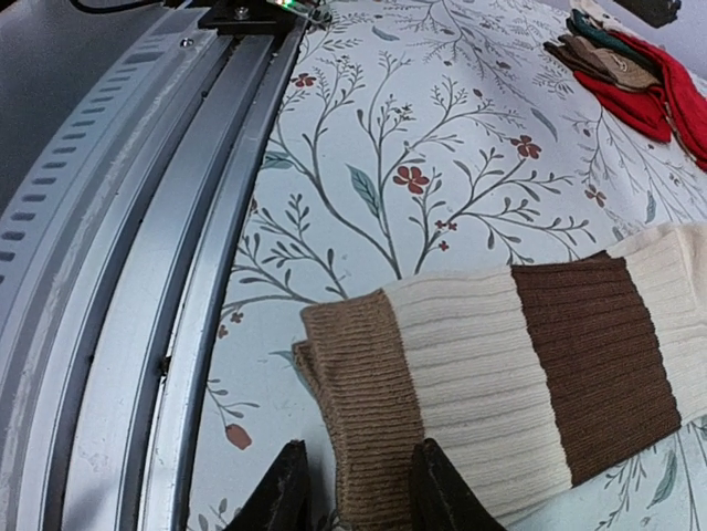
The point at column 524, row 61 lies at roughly 247 mm from the camera.
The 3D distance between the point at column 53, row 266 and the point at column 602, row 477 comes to 220 mm.
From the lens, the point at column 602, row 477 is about 97 mm away.
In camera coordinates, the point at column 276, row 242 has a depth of 135 mm.
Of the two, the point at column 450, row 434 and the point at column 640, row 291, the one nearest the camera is the point at column 450, row 434.
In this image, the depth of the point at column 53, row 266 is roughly 118 mm.
